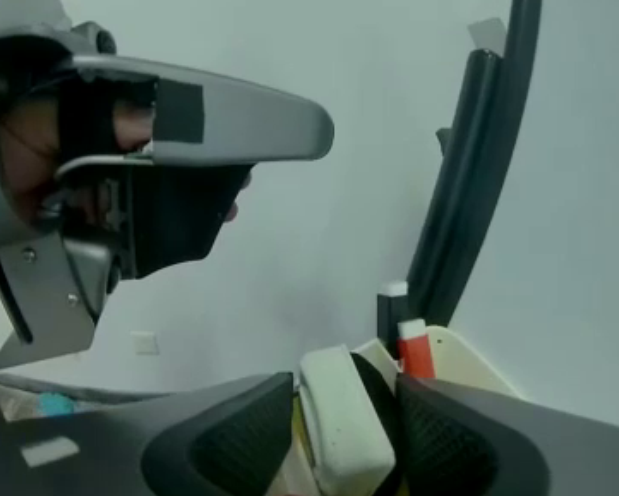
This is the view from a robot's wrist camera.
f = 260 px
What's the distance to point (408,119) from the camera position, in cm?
70.4 centimetres
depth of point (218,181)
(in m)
0.128 metres
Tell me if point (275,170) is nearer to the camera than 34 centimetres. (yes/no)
no
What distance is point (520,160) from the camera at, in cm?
10.0 centimetres
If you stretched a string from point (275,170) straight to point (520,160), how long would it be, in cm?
64.4 centimetres
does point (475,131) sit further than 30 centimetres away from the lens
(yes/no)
no
